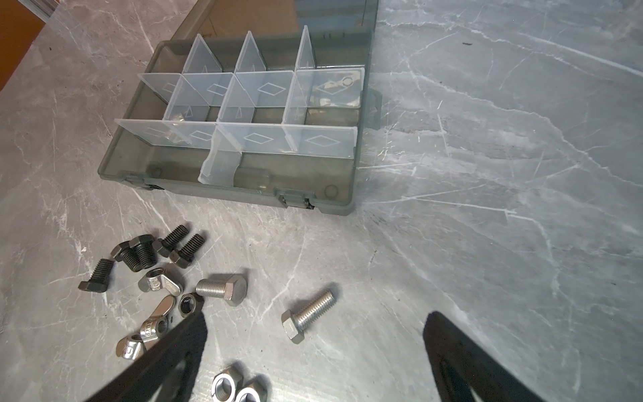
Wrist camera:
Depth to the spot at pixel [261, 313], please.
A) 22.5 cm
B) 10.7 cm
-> A)
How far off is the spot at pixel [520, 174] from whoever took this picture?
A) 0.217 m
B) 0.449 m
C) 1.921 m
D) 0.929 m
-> A)
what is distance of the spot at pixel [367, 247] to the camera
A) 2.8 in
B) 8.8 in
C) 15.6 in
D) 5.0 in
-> B)
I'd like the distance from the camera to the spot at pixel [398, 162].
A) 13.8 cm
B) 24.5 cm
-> B)
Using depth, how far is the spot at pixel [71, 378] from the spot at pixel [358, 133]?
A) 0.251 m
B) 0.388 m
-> B)
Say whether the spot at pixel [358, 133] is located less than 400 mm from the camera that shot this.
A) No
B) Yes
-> B)
